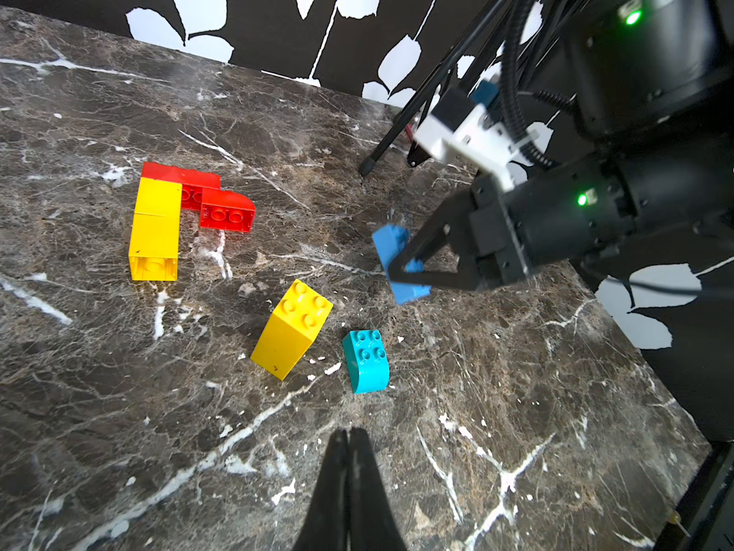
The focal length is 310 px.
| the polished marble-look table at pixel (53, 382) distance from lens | 0.18 meters |
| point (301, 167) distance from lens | 0.40 meters |
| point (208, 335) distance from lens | 0.24 meters |
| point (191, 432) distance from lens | 0.20 meters |
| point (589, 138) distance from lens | 0.19 meters |
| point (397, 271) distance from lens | 0.26 meters |
